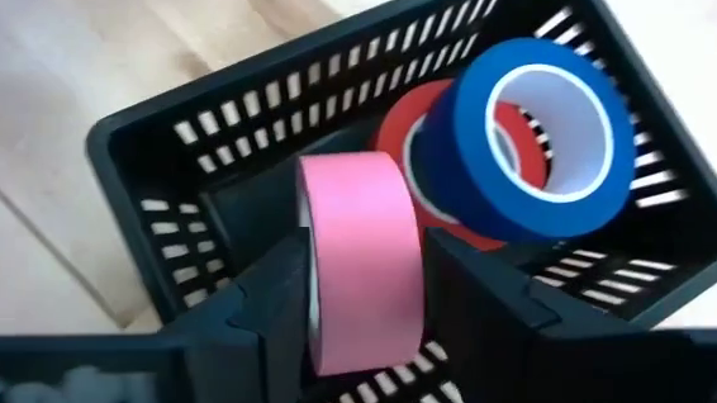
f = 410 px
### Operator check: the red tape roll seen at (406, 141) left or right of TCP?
right

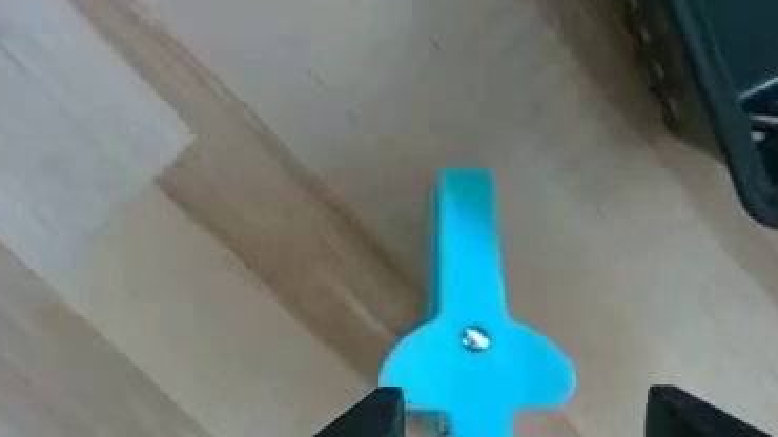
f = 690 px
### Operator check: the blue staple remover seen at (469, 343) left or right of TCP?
left

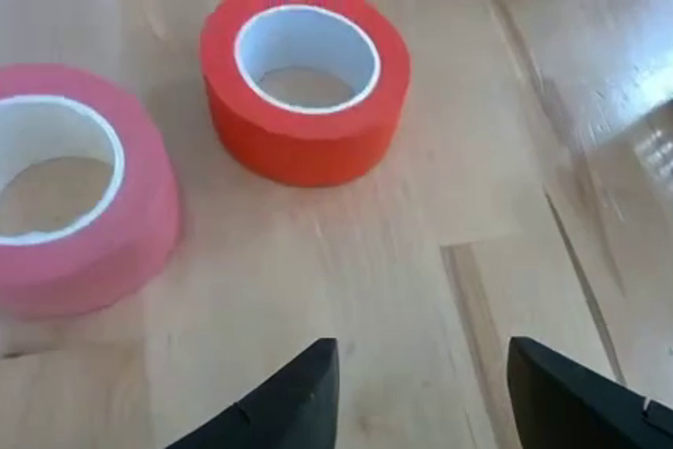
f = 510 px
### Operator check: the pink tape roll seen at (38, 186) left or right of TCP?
left

